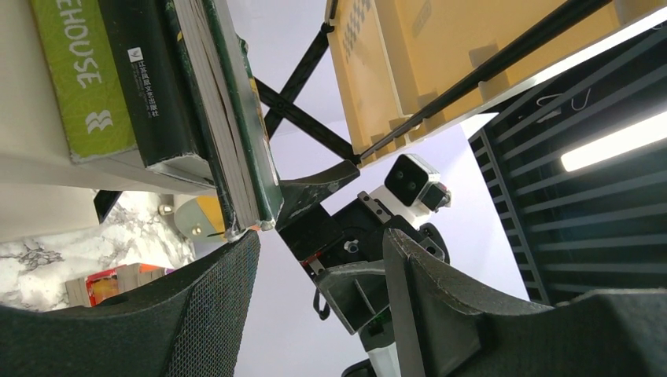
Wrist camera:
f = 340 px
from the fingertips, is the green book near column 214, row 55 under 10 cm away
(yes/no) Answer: Yes.
